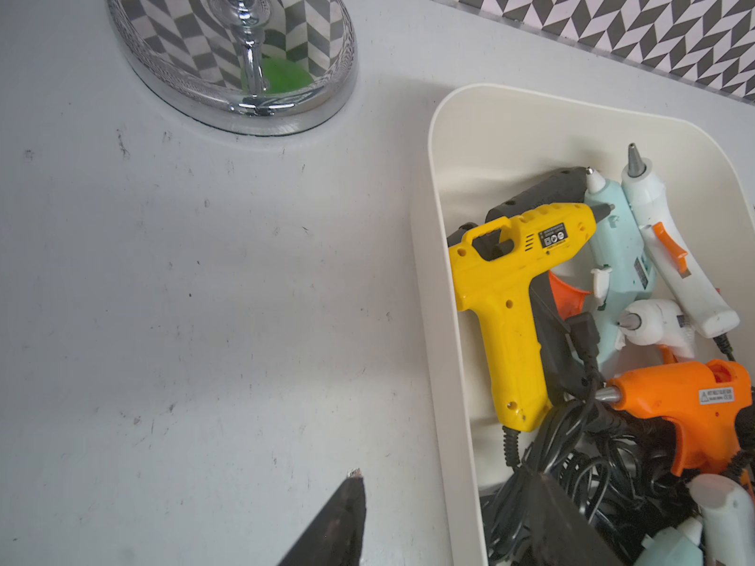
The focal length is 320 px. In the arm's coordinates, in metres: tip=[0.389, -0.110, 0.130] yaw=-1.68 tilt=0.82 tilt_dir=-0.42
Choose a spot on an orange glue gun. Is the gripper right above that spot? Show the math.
Orange glue gun: pixel (696, 394)
Going straight down, the gripper lands at: (361, 432)
Offset right in the picture: about 0.210 m
Offset up in the picture: about 0.020 m
Picture right, in the arm's axes = (cos(yaw), sin(yaw)) = (cos(-1.68), sin(-1.68)) = (-0.109, -0.994)
Picture up, in the arm's axes = (-sin(yaw), cos(yaw)) = (0.994, -0.109)
Move = offset right * picture right + offset up * picture up = 0.210 * (-0.109, -0.994) + 0.020 * (0.994, -0.109) = (-0.003, -0.211) m
New position = tip + move = (0.389, -0.110) + (-0.003, -0.211) = (0.386, -0.321) m
Length of the move = sqrt((-0.003)^2 + (-0.211)^2) = 0.211 m
Lined up (within 0.02 m)? 0.211 >= 0.02, so no
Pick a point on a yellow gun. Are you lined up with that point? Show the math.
Yellow gun: pixel (548, 234)
Going straight down, the gripper lands at: (361, 432)
Offset right in the picture: about 0.104 m
Offset up in the picture: about 0.112 m
Picture right, in the arm's axes = (cos(yaw), sin(yaw)) = (cos(-1.68), sin(-1.68)) = (-0.109, -0.994)
Picture up, in the arm's axes = (-sin(yaw), cos(yaw)) = (0.994, -0.109)
Move = offset right * picture right + offset up * picture up = 0.104 * (-0.109, -0.994) + 0.112 * (0.994, -0.109) = (0.100, -0.116) m
New position = tip + move = (0.389, -0.110) + (0.100, -0.116) = (0.489, -0.226) m
Length of the move = sqrt(0.100^2 + (-0.116)^2) = 0.153 m
Lined up (within 0.02 m)? 0.153 >= 0.02, so no
